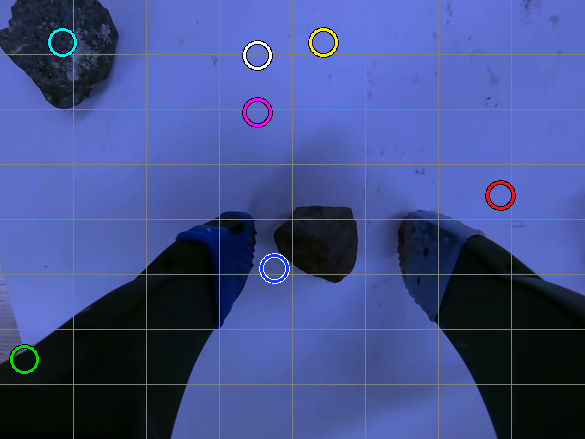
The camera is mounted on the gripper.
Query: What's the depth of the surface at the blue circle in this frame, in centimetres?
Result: 12.6 centimetres
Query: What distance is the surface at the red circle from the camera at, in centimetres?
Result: 11.1 centimetres
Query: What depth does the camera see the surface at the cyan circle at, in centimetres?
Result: 8.6 centimetres
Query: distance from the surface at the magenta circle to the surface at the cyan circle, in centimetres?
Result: 5.0 centimetres
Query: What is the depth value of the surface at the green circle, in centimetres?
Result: 6.2 centimetres
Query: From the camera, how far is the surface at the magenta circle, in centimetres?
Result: 10.5 centimetres
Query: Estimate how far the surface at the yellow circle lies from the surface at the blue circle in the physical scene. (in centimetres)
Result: 7.2 centimetres
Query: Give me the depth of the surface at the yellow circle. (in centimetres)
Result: 9.7 centimetres
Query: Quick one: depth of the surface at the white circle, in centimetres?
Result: 9.9 centimetres
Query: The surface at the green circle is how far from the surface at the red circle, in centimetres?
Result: 12.5 centimetres
